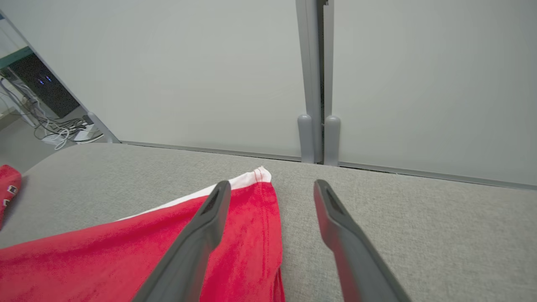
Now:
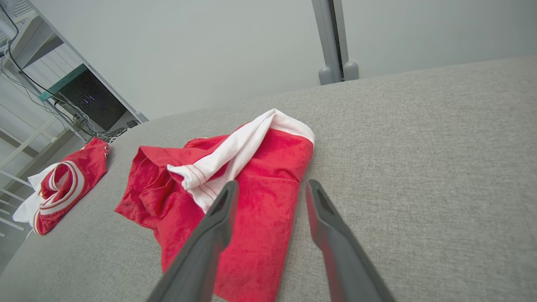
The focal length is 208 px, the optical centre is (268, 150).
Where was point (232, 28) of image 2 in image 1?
[206, 51]
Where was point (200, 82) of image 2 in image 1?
[164, 98]
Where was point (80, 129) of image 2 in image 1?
[28, 112]
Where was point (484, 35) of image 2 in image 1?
[479, 122]
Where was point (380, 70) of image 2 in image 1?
[363, 130]
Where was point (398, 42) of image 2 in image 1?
[387, 109]
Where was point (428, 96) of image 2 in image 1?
[423, 261]
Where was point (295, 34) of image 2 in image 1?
[278, 74]
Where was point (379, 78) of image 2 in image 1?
[362, 192]
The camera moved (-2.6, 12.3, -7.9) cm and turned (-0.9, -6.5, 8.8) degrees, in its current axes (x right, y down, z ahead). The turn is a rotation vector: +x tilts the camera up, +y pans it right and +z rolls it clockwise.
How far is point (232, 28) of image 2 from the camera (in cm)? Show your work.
Match in image 1: (206, 51)
Lens distortion: small
With the camera's turn undone = (206, 51) rotated by (0.9, 6.5, -8.8) degrees = (216, 59)
Shift in y = 59 - 28 = 31 px
Pixels from centre = 59 - 150 = -91 px
Depth = (focal length * move down - pixels from centre * move ahead) / shift = (208 * 12.3 - (-91) * (-7.9)) / 31 = (2558.4 - 718.9) / 31 = 1839.5 / 31 = 59.3 cm
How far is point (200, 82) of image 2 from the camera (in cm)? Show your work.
Match in image 1: (164, 98)
Lens distortion: small
With the camera's turn undone = (164, 98) rotated by (0.9, 6.5, -8.8) degrees = (185, 111)
Shift in y = 111 - 82 = 29 px
Pixels from centre = 111 - 150 = -39 px
Depth = (focal length * move down - pixels from centre * move ahead) / shift = (208 * 12.3 - (-39) * (-7.9)) / 29 = (2558.4 - 308.1) / 29 = 2250.3 / 29 = 77.6 cm
